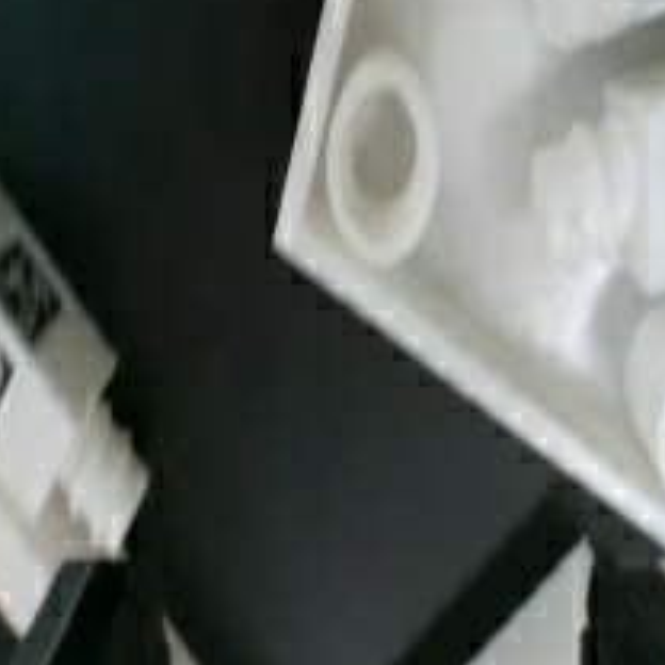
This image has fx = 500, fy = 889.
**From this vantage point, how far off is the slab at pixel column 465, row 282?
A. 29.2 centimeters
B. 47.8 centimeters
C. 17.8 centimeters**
C

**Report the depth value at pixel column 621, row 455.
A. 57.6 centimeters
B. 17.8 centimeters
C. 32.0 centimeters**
B

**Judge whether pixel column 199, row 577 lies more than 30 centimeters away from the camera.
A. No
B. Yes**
A

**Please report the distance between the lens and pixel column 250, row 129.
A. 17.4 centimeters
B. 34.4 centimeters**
A

